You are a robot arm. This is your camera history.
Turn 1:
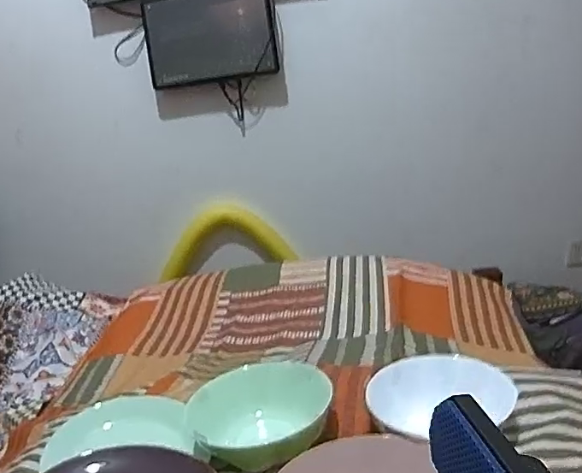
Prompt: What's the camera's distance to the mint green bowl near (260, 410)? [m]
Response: From the lens, the mint green bowl near (260, 410) is about 0.53 m away.

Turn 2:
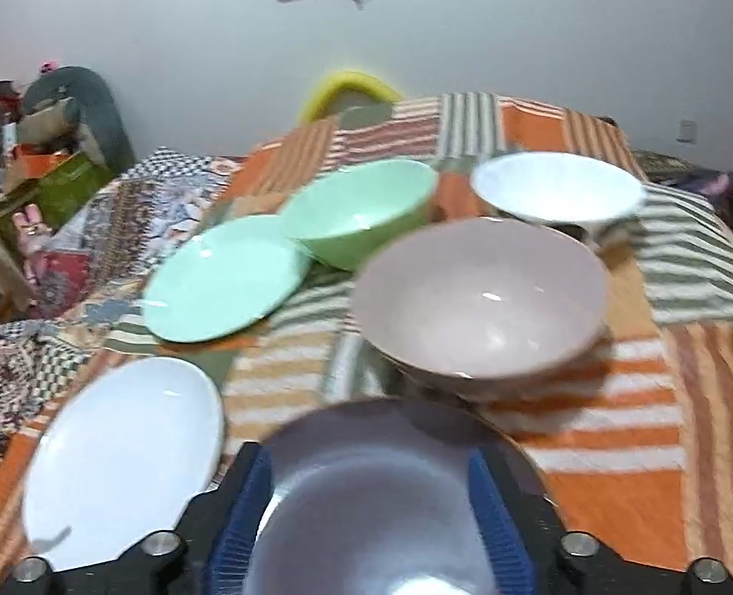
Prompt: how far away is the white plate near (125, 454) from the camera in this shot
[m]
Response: In camera coordinates, the white plate near (125, 454) has a depth of 0.31 m.

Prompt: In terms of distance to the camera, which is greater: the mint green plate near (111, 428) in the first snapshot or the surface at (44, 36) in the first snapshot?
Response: As for the mint green plate near (111, 428) in the first snapshot and the surface at (44, 36) in the first snapshot, the farther away is the surface at (44, 36) in the first snapshot.

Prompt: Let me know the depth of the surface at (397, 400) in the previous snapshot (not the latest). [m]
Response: Along the camera's viewing axis, the surface at (397, 400) in the previous snapshot (not the latest) is 0.50 m out.

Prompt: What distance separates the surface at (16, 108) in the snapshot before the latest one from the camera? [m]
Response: Looking through the camera, the surface at (16, 108) in the snapshot before the latest one is about 1.62 m away.

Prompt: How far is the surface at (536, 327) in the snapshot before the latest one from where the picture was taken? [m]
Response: The camera sees the surface at (536, 327) in the snapshot before the latest one at a depth of 1.47 m.

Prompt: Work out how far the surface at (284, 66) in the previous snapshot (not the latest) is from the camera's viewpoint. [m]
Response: The distance from the camera to the surface at (284, 66) in the previous snapshot (not the latest) is 1.59 m.

